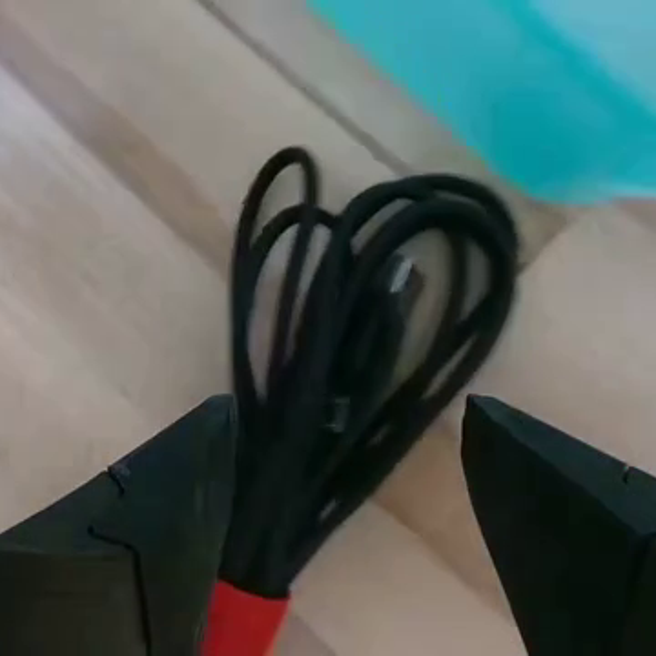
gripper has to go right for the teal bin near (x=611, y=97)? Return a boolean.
true
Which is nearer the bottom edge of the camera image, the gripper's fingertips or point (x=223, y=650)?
Point (x=223, y=650) is closer to the bottom edge than the gripper's fingertips.
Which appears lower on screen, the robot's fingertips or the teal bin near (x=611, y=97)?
In the picture, the robot's fingertips appear lower than the teal bin near (x=611, y=97).
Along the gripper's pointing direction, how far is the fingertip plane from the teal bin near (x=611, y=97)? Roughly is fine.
Something like 4 cm.
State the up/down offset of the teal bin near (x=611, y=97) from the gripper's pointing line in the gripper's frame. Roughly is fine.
6 cm up.
